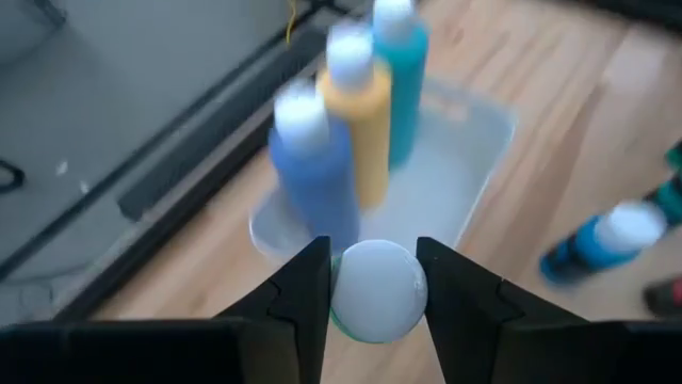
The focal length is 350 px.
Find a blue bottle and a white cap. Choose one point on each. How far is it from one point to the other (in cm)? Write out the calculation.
Blue bottle: pixel (311, 154), depth: about 18.9 cm
White cap: pixel (302, 122), depth: about 17.6 cm
Gap in the image plane: about 1.5 cm
Depth gap = 18.9 - 17.6 = 1.3 cm
Distance = sqrt(gap in the image plane^2 + depth gap^2) = sqrt(1.5^2 + 1.3^2) = 2.0 cm
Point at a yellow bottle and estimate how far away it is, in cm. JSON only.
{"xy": [354, 80], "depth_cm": 20.1}
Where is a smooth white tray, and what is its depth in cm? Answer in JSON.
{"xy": [437, 186], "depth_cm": 33.7}
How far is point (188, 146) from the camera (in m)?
0.584
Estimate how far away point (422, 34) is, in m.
0.231
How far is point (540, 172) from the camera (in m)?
0.336
